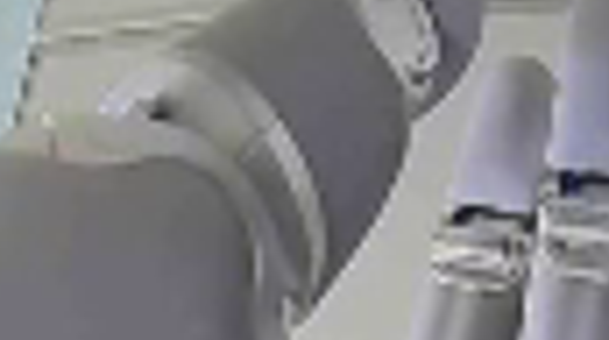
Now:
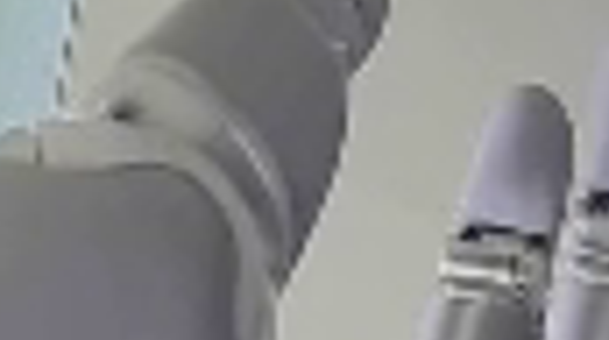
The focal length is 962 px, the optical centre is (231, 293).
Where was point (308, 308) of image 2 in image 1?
out of view
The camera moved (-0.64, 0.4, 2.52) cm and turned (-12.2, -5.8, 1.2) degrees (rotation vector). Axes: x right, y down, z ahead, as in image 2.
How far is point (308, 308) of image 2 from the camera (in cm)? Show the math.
Same point in image 1: out of view, so can't triangulate
Estimated depth ≈ 106.9 cm
